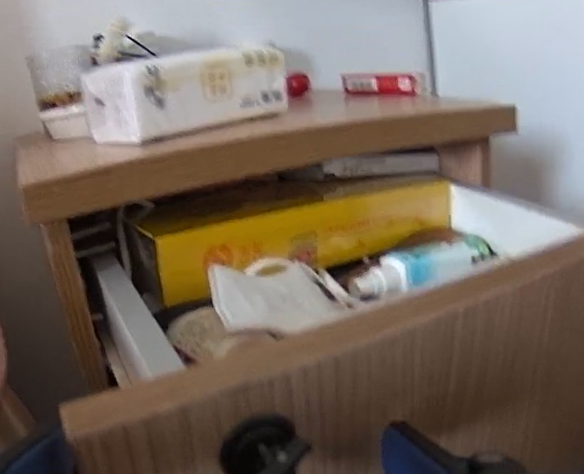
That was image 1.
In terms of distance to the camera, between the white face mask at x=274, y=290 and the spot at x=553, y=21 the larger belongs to the spot at x=553, y=21.
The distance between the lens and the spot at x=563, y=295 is 18.6 cm.
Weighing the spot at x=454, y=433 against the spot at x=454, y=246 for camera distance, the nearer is the spot at x=454, y=433.
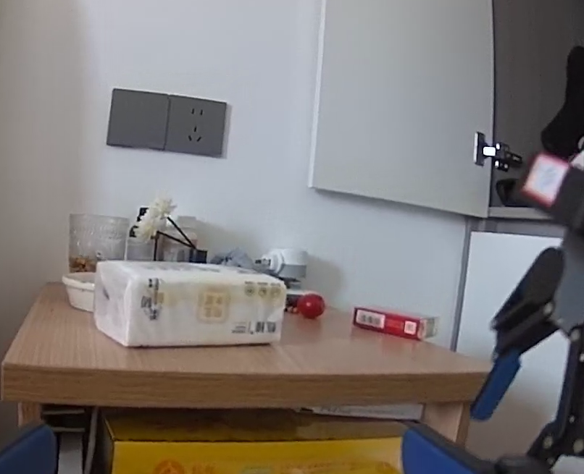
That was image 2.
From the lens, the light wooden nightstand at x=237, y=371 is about 34.8 cm away.
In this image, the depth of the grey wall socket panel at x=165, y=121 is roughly 75.7 cm.
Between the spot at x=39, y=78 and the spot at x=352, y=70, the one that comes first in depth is the spot at x=39, y=78.
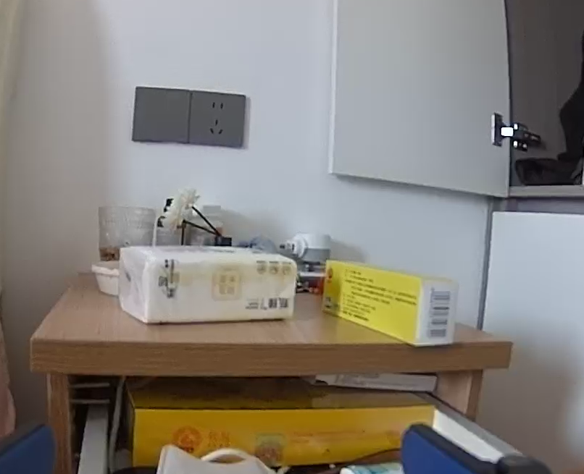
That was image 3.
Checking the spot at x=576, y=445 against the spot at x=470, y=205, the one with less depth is the spot at x=576, y=445.
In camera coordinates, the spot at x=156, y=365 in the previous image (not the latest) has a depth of 33.3 cm.
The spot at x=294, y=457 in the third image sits 41.0 cm from the camera.
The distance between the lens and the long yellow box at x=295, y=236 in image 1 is 38.3 cm.
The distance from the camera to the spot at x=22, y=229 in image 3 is 72.5 cm.
